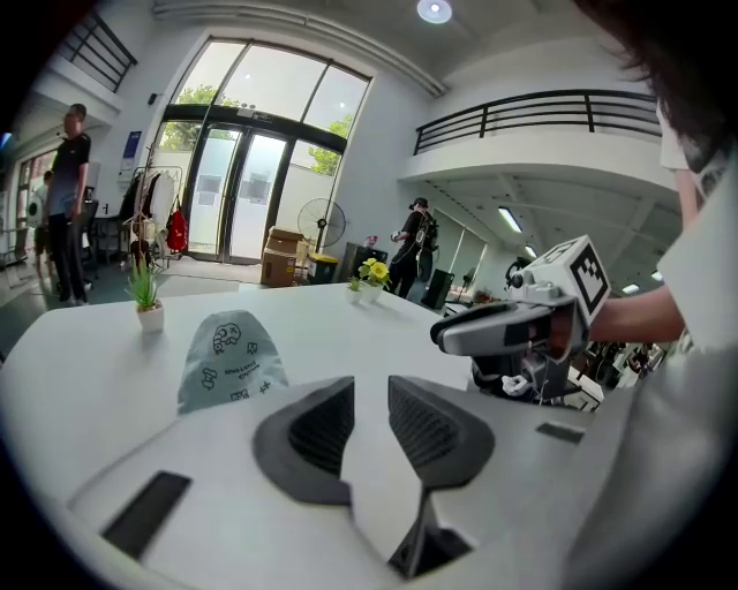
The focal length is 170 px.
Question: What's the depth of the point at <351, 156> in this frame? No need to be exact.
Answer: 2.6 metres

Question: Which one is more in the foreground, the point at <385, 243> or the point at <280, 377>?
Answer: the point at <280, 377>

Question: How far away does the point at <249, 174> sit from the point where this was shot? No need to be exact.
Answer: 2.2 metres

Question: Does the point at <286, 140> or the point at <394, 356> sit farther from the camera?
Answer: the point at <286, 140>

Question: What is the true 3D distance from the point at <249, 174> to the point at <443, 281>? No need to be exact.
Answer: 4.6 metres

